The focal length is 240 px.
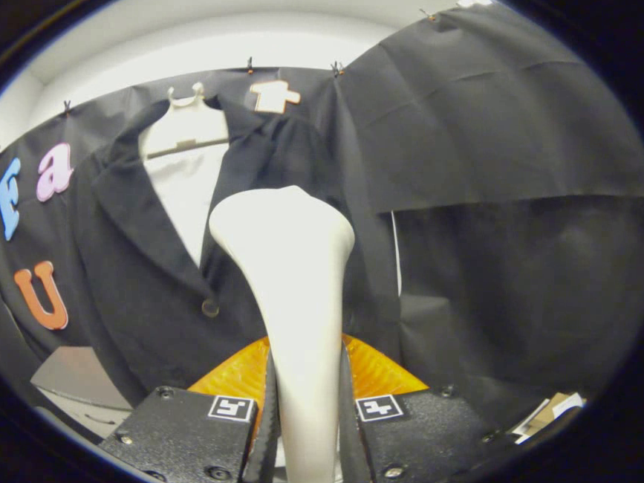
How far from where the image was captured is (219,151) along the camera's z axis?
269mm

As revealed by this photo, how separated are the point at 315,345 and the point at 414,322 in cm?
94.3

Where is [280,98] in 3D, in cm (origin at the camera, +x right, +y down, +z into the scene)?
(-15.4, -63.8, 76.0)

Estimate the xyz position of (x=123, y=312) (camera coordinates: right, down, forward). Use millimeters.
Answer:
(-231, 97, 195)

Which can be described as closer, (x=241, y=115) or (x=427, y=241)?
(x=241, y=115)

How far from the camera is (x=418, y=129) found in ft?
1.886

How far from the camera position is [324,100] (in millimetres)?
849

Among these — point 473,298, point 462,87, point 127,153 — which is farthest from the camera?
point 473,298

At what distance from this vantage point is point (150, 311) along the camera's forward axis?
0.692 feet

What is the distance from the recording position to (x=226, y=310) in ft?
0.807

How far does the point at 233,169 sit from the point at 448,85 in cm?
59.3

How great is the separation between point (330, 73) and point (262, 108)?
0.414 m

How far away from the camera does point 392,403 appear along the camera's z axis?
63 mm

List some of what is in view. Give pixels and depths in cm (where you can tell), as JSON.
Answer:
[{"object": "garment steamer", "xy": [293, 281]}, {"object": "button", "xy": [210, 307], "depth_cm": 23.7}, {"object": "light hanger", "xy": [186, 122]}, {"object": "dark jacket", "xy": [156, 267], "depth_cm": 21.8}, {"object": "pale shirt", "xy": [189, 192], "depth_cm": 25.2}]

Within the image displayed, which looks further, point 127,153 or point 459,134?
point 459,134

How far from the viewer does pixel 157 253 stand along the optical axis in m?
0.214

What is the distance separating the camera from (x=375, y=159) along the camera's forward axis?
30.54 inches

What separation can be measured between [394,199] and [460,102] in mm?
424
